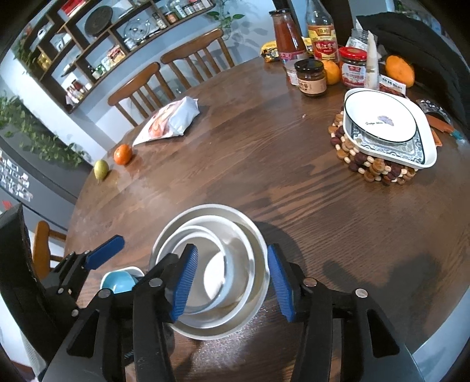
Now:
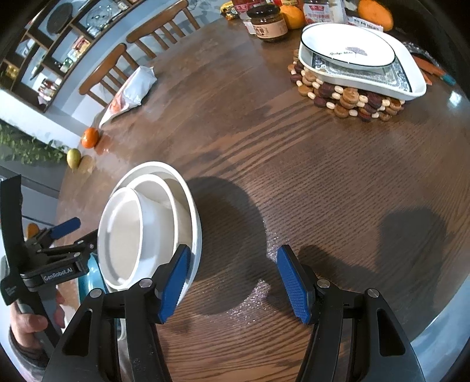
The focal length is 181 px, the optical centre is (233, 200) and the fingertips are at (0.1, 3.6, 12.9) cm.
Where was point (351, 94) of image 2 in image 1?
[379, 164]
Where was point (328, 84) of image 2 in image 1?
[362, 154]
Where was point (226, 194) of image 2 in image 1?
[276, 239]
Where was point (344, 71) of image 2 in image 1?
[375, 141]
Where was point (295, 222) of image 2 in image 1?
[329, 264]
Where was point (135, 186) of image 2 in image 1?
[202, 222]
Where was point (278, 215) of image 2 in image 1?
[317, 259]
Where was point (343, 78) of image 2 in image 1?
[374, 151]
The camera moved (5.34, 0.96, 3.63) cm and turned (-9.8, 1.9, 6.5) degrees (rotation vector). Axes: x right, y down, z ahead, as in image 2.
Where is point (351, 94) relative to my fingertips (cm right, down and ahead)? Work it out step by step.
Same point in image 1: (379, 164)
Lens distortion: too large to triangulate
Depth ≈ 12.2 cm
Right of the camera ≈ 11.2 cm
Down from the camera ≈ -10.1 cm
From the fingertips = (right, down, depth) - fingertips = (11.2, -10.1, 12.2) - (0.1, 3.6, 12.9) = (11.1, -13.7, -0.7) cm
Is that point where the fingertips would close? no
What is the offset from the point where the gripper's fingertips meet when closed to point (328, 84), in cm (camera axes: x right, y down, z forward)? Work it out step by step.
Same point in image 1: (362, 154)
Lens distortion: too large to triangulate
Depth ≈ 13.5 cm
Right of the camera ≈ 9.5 cm
Down from the camera ≈ -11.6 cm
From the fingertips = (right, down, depth) - fingertips = (9.5, -11.6, 13.5) - (0.1, 3.6, 12.9) = (9.4, -15.2, 0.6) cm
Is that point where the fingertips would close? no
